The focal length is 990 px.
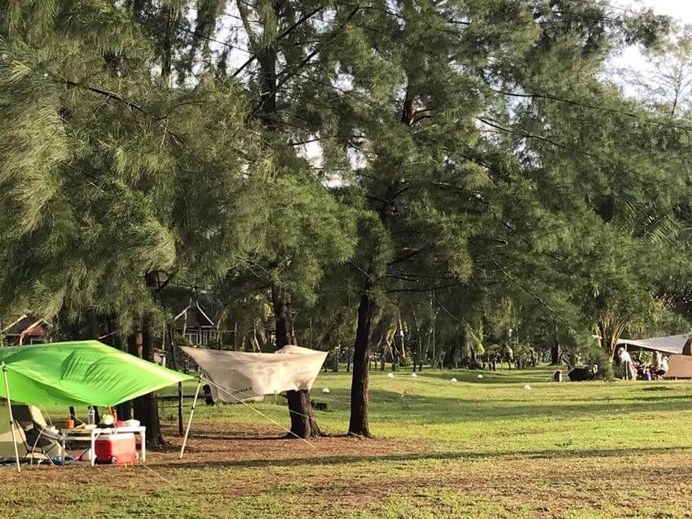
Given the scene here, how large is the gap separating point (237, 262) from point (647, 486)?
4.21m

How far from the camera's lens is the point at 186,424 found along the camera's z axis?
1785cm

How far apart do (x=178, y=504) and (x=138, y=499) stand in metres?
0.52

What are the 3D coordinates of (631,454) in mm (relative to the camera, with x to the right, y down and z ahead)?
(3358, 2292, 12007)

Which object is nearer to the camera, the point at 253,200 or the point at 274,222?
the point at 253,200

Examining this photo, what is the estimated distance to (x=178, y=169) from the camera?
23.2 ft

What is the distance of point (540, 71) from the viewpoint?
38.8 ft

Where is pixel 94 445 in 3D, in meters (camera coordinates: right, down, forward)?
(-3.07, 2.27, 12.05)

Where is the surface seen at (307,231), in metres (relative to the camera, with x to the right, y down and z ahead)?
(-0.41, -0.30, 10.66)

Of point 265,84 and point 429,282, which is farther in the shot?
point 429,282

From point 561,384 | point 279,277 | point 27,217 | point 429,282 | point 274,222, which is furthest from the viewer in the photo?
point 561,384

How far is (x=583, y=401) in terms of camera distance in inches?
943

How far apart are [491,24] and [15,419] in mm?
7916

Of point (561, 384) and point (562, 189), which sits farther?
point (561, 384)

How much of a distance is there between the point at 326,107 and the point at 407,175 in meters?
1.28

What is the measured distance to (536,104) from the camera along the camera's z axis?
1224 centimetres

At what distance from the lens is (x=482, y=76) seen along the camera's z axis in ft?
40.0

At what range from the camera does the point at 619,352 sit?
128 feet

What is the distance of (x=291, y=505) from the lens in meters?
8.23

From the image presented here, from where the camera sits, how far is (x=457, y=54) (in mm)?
11264

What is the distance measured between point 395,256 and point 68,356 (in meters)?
4.32

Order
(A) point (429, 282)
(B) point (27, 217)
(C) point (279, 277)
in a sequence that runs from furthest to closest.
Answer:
(A) point (429, 282) → (C) point (279, 277) → (B) point (27, 217)

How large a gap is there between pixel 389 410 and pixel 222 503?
45.4ft
